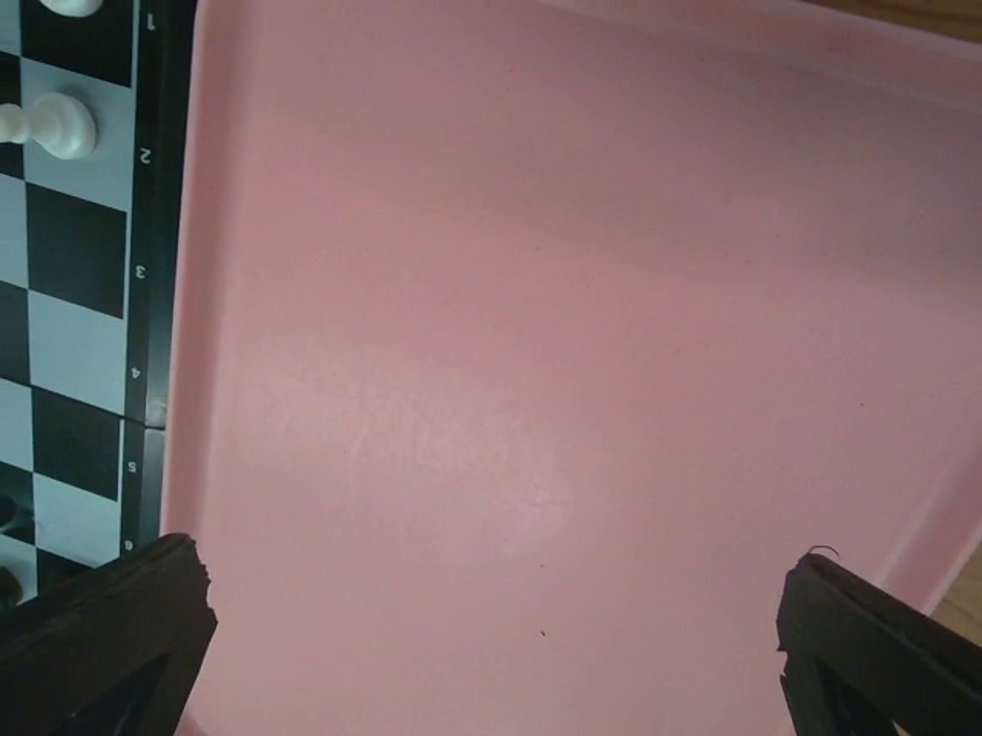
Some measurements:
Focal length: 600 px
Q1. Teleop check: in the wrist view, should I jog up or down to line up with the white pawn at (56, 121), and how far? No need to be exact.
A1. up 6 cm

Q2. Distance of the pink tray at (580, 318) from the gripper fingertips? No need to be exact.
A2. approximately 8 cm

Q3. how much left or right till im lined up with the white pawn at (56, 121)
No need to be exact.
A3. left 11 cm

